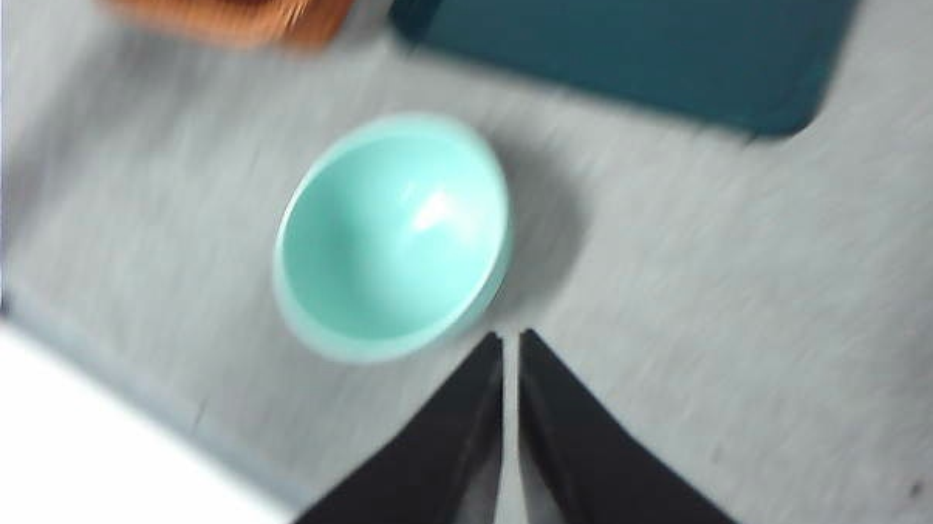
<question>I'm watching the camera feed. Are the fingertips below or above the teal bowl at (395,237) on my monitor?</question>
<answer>Below.</answer>
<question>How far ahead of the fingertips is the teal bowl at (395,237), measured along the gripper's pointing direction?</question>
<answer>24.5 centimeters.</answer>
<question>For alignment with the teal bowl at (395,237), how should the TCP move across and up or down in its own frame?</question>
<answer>Left 6.2 centimeters; down 9.4 centimeters.</answer>
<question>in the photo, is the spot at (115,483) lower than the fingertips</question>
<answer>Yes.</answer>
